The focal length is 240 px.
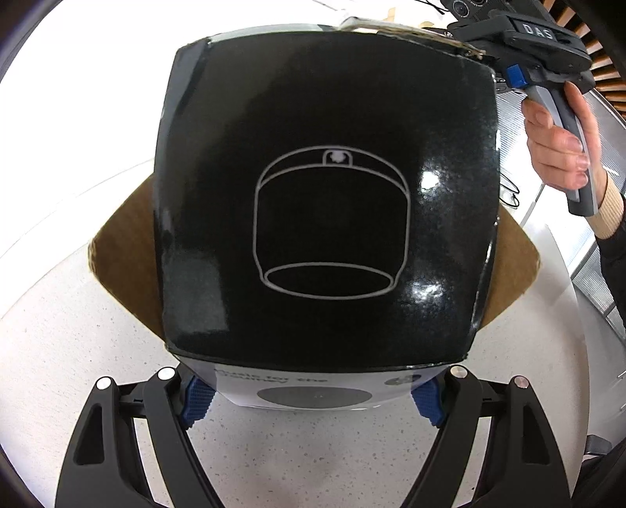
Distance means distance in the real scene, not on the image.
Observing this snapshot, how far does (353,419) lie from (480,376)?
4.34 inches

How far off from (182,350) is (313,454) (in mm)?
101

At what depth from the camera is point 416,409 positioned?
0.404ft

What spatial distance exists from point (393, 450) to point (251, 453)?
0.082 metres

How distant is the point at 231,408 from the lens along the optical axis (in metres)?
0.115

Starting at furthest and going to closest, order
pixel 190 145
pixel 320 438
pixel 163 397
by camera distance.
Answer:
pixel 320 438
pixel 163 397
pixel 190 145

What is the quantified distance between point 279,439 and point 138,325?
0.127 meters

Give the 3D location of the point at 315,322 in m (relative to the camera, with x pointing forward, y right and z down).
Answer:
(0.052, 0.001, 0.014)

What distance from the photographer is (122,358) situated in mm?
117

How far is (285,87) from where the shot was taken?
0.125 feet

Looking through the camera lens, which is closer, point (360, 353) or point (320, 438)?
point (360, 353)

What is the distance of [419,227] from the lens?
47mm

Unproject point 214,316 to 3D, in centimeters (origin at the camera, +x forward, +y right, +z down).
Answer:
(5.2, -2.3, 1.3)

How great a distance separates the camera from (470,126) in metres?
0.039

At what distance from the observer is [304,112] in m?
0.040

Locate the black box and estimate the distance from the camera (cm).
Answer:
[325,211], 4.6 cm

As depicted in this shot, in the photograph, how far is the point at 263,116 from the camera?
1.58 inches
